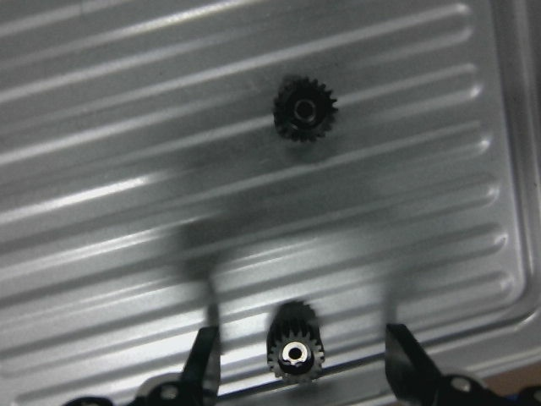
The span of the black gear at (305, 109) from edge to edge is 2.0 centimetres.
